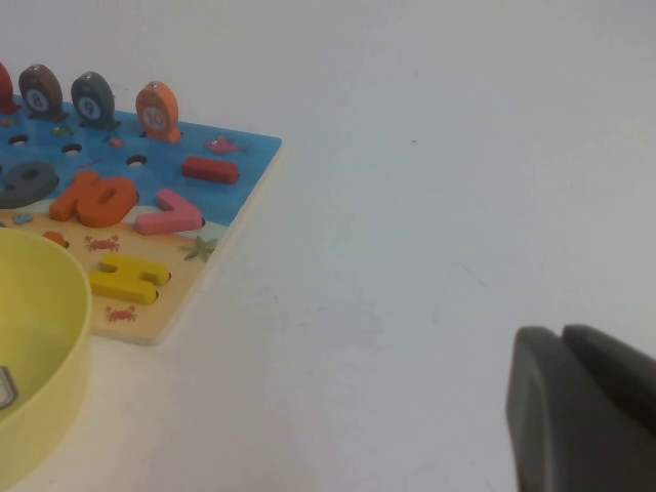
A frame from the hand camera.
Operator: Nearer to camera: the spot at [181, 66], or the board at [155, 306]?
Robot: the board at [155, 306]
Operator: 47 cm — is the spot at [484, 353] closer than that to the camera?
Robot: yep
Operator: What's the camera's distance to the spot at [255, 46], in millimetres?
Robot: 540 mm
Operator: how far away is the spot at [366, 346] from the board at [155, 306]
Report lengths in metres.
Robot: 0.102 m
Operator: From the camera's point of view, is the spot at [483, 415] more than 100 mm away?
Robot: yep
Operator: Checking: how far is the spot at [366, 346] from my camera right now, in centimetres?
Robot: 28.3 cm
